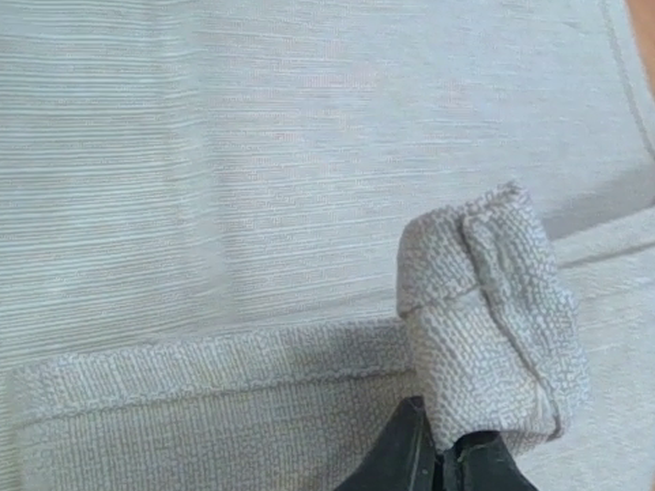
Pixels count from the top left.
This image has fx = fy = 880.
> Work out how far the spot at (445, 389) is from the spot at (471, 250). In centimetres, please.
around 2.1 cm
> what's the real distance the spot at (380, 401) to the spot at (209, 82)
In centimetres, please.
around 9.7 cm
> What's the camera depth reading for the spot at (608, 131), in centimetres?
around 29.5 cm
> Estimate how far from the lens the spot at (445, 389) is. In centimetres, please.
around 12.4 cm
